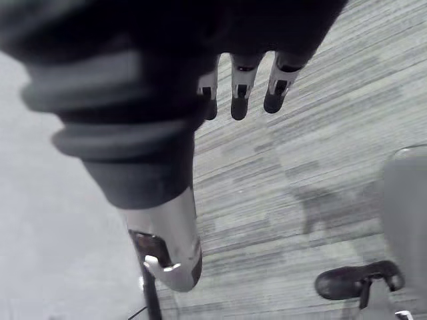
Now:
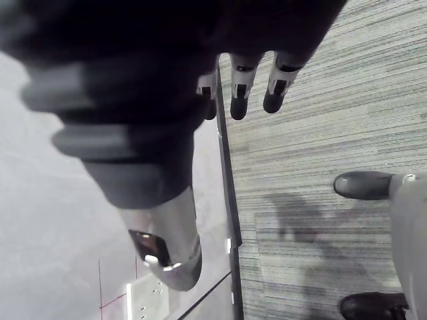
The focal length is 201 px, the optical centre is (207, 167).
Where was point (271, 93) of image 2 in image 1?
on the gripper
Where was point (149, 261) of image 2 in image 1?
on the gripper
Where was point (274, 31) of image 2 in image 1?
on the gripper
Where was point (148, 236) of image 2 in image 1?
on the gripper
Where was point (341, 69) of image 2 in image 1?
hidden
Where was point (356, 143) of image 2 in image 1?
[226, 172]
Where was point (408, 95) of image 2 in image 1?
[256, 128]
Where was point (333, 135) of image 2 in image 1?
[210, 168]
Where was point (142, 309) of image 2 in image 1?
out of view
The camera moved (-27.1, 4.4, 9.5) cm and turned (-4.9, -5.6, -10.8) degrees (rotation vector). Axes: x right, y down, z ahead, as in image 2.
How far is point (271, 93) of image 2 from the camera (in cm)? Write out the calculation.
Match in image 1: it moves with the camera, so can't triangulate
Depth by eye ~ 14.7 cm
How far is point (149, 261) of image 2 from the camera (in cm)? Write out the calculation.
Match in image 1: it moves with the camera, so can't triangulate
Depth by eye ~ 7.5 cm
